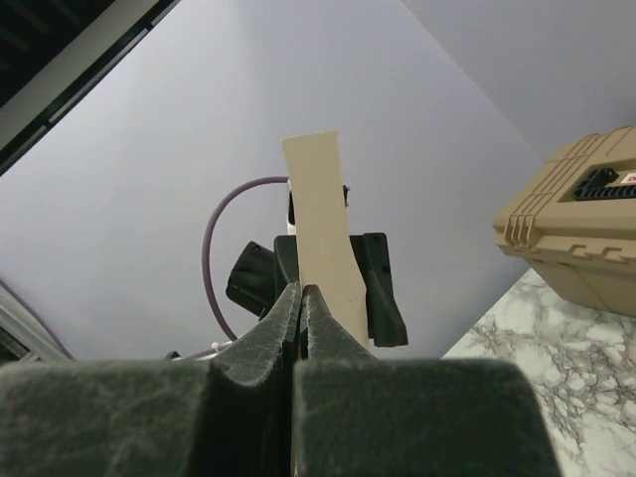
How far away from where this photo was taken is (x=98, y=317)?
82.0cm

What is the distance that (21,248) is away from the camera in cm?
79.2

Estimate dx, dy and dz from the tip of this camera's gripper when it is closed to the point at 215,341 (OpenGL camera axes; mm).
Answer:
(-224, -197, -693)

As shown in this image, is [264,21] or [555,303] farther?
[264,21]

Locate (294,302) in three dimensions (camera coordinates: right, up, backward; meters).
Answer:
(-0.008, -0.019, -0.120)

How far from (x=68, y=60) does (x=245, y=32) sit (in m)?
2.39

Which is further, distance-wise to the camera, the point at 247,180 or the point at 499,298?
the point at 499,298

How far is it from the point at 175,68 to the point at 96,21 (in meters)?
2.34

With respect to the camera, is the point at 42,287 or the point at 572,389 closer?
the point at 572,389

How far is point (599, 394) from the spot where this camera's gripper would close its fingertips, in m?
0.58

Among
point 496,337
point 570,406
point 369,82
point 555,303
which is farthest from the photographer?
point 369,82

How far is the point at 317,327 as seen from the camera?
98 millimetres

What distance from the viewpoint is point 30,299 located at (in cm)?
80.4

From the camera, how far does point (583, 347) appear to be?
609 millimetres

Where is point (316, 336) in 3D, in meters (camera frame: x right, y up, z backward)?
(-0.001, -0.022, -0.092)

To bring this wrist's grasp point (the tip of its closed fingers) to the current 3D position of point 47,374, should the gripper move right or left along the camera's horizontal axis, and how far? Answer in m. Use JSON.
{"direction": "left", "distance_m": 0.019}

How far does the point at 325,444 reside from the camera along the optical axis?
3.0cm

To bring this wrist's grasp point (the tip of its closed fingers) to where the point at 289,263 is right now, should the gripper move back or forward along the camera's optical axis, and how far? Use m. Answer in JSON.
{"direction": "forward", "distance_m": 0.178}

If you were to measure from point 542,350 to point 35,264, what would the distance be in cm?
99.4

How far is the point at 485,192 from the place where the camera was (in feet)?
2.92

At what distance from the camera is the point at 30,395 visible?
0.03 metres

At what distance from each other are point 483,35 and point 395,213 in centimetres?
38.9

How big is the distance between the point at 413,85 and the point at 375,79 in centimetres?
8.7

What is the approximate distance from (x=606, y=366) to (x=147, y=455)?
0.70m

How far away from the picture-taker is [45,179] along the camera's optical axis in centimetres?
78.4

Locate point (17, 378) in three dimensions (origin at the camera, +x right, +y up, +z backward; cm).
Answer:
(-2.7, -1.2, -3.4)

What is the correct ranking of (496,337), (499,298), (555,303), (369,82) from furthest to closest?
(499,298)
(369,82)
(496,337)
(555,303)
